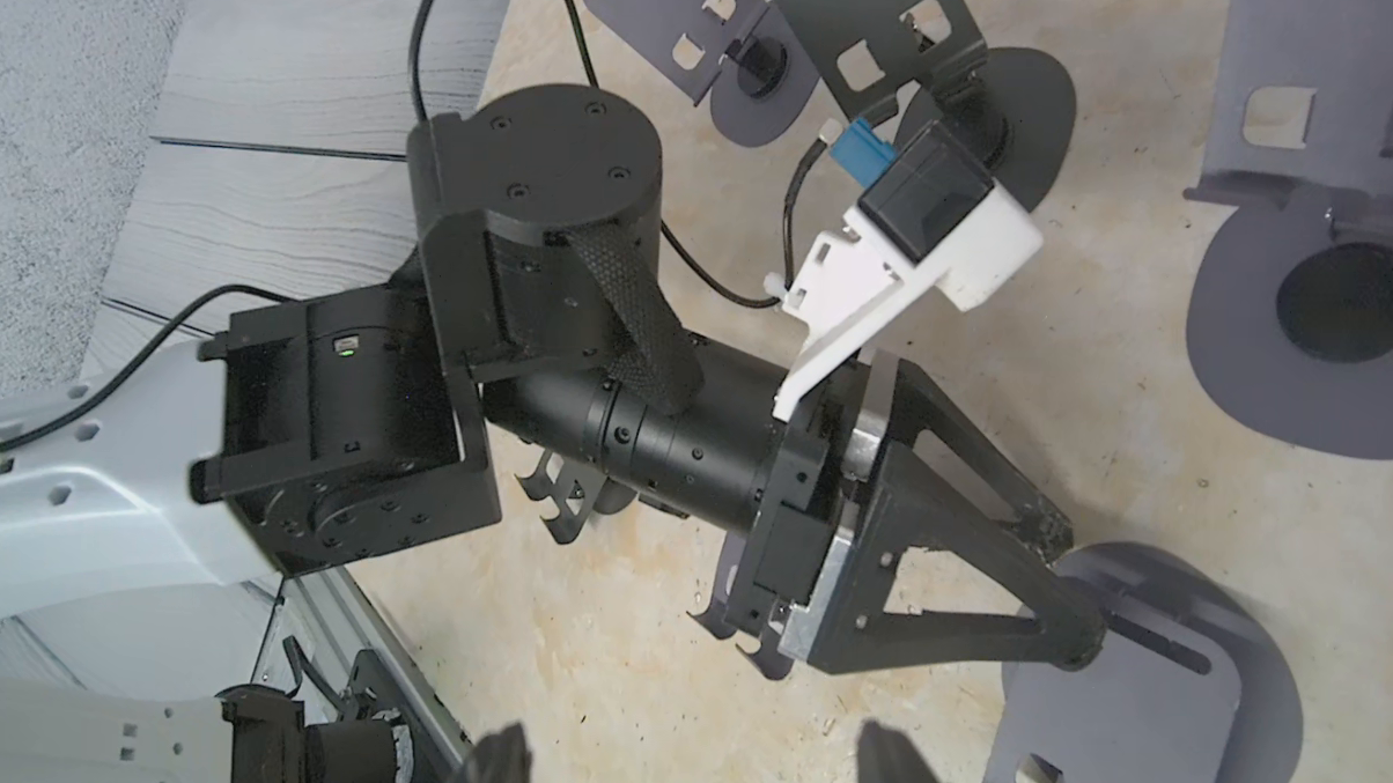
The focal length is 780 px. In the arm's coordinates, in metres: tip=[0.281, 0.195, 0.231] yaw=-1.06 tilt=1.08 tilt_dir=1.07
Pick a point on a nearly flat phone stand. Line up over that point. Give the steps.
Nearly flat phone stand: pixel (1151, 723)
Going straight down, the gripper lands at: (1184, 689)
Offset right in the image: about -0.011 m
Offset up in the image: about -0.010 m
Image right, in the arm's axes = (cos(yaw), sin(yaw)) = (cos(-1.06), sin(-1.06)) = (0.489, -0.872)
Image up, in the arm's axes = (-sin(yaw), cos(yaw)) = (0.872, 0.489)
Move = offset right * image right + offset up * image up = -0.011 * (0.489, -0.872) + (-0.010) * (0.872, 0.489) = (-0.014, 0.005) m
New position = tip + move = (0.281, 0.195) + (-0.014, 0.005) = (0.267, 0.200) m
Distance to move = sqrt((-0.014)^2 + 0.005^2) = 0.015 m
Already lined up (within 0.02 m)? 0.015 < 0.02, so yes
